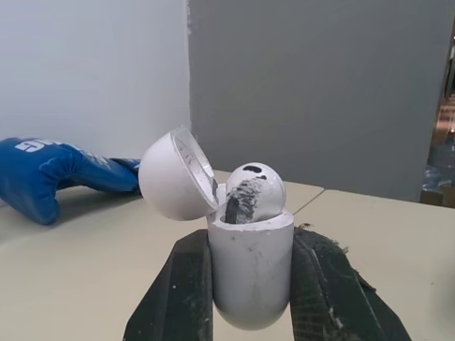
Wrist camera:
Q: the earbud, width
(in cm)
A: The width across the earbud works out to 1.3 cm.
